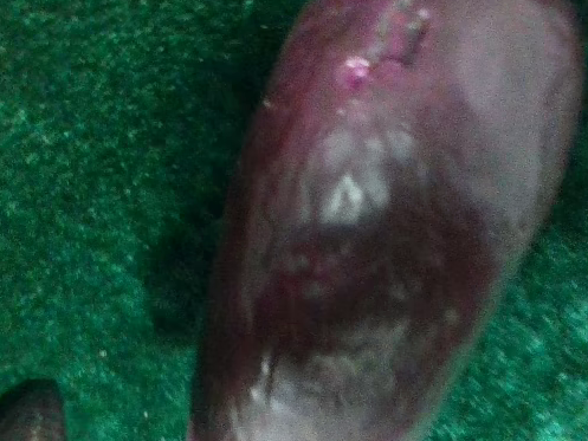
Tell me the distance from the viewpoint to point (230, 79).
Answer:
0.129 meters
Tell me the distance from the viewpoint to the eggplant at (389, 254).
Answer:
0.095 meters
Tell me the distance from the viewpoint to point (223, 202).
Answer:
0.137 meters
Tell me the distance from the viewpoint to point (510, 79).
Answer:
0.093 meters
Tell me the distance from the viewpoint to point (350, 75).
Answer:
0.091 meters
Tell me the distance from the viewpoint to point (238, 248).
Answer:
0.104 meters
